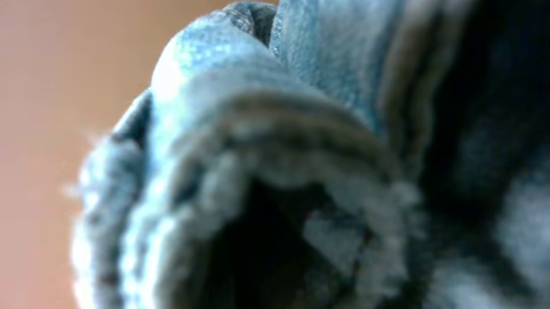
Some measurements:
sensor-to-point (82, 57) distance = 24.7cm
